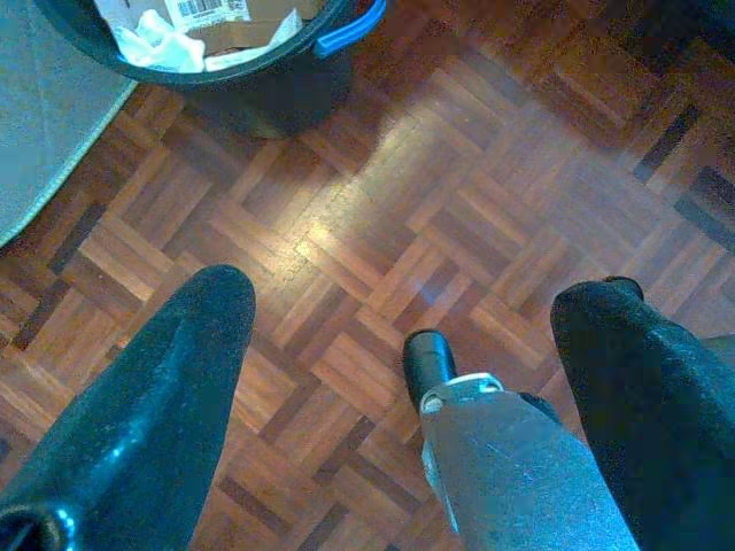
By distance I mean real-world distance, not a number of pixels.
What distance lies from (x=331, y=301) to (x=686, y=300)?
489 millimetres

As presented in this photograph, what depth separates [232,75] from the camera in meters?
0.351

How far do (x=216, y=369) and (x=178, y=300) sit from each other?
0.014 metres

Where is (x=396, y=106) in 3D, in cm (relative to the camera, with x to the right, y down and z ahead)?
(4.8, -23.9, 64.1)

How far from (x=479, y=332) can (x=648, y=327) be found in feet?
1.912

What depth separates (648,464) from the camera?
0.230 ft

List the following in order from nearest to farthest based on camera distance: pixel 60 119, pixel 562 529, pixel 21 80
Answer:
pixel 562 529, pixel 21 80, pixel 60 119

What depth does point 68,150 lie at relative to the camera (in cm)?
61.6

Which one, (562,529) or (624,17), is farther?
(624,17)

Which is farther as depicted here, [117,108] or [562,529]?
[117,108]

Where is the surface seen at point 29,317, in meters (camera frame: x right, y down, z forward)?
(-0.479, 0.055, 0.671)

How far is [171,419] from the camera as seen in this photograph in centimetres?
6.2

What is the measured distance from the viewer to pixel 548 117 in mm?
632

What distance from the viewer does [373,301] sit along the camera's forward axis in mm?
645

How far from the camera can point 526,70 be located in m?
0.633

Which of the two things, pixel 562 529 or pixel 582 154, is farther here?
pixel 582 154

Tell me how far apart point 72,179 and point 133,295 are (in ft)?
0.616

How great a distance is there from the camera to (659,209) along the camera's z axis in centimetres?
62.7

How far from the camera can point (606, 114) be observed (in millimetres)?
628

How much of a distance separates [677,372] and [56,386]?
0.779m

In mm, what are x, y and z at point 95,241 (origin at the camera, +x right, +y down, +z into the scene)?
(-378, -53, 662)

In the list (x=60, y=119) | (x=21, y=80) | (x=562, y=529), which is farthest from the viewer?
(x=60, y=119)

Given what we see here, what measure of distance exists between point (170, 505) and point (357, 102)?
0.642m
